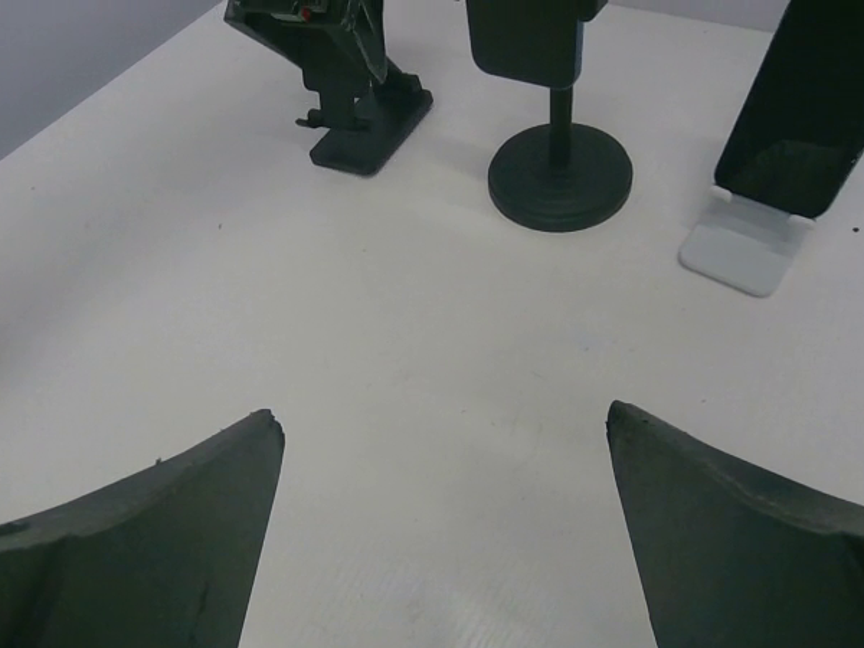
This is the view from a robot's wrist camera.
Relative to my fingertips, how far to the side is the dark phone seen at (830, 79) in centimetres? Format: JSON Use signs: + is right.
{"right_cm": 21.4}
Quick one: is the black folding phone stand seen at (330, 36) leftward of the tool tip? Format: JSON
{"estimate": true}
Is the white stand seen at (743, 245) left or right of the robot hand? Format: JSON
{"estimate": "right"}
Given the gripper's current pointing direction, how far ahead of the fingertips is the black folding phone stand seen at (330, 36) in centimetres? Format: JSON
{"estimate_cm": 35.0}
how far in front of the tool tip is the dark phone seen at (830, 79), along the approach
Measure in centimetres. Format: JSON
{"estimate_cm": 23.5}
